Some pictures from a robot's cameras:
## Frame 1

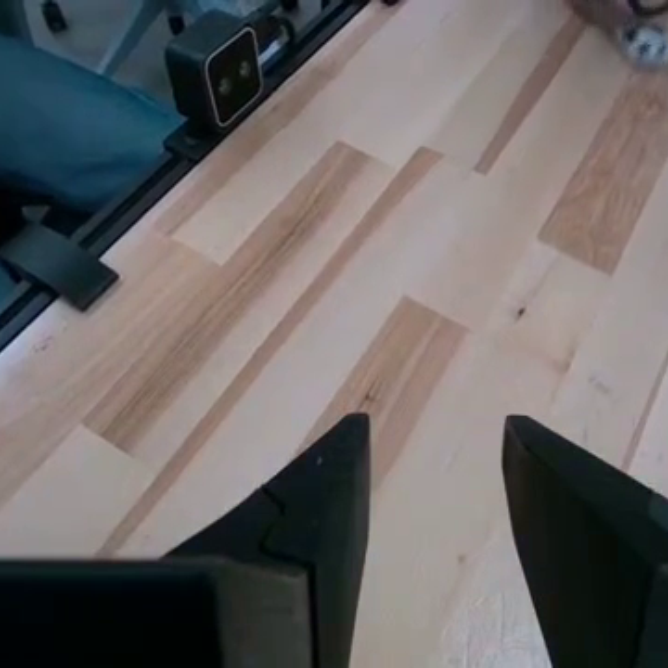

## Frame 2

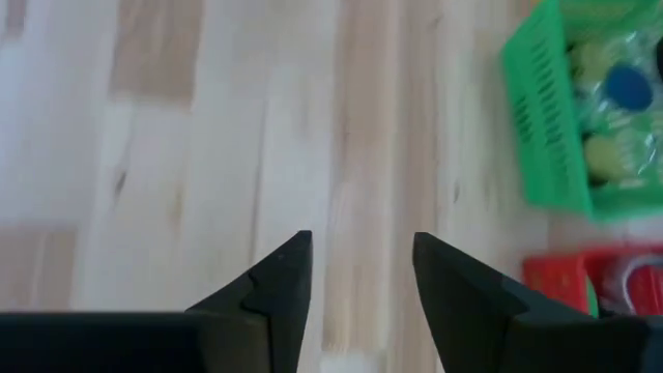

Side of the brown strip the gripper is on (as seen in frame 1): left
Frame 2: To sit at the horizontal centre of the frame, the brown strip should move right.
